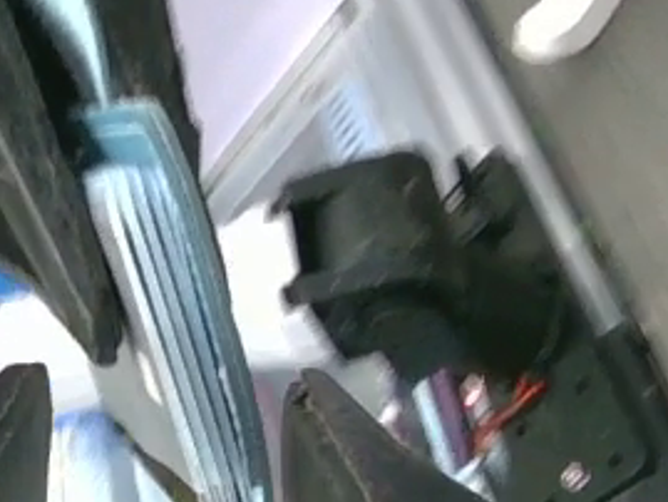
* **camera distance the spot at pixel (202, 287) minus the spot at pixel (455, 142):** -48.1 cm
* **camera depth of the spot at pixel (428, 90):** 67.3 cm
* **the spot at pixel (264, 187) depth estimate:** 79.3 cm
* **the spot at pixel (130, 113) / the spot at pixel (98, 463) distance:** 75.4 cm
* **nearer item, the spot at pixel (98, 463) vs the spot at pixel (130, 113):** The spot at pixel (130, 113)
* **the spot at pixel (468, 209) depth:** 60.4 cm
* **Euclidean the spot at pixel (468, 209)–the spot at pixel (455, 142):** 5.4 cm
